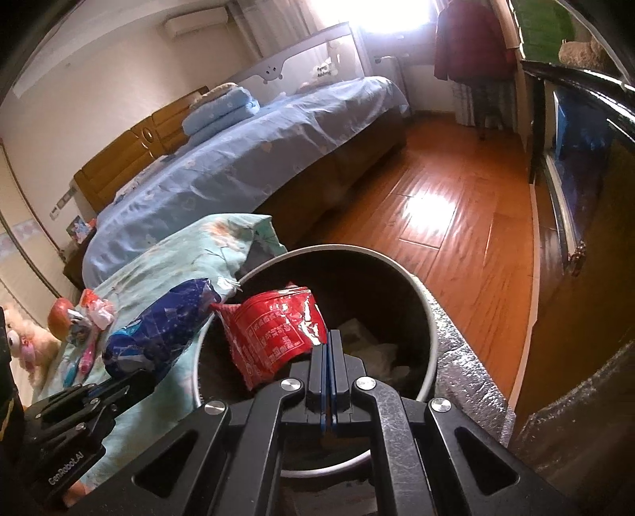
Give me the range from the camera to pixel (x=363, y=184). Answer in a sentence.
In camera coordinates, pixel (x=363, y=184) has a depth of 121.3 cm.
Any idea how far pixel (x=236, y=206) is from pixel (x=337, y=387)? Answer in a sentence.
Measured point to point, pixel (x=236, y=206) and pixel (x=337, y=387) are 67.9 cm apart.
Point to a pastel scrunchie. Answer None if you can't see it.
None
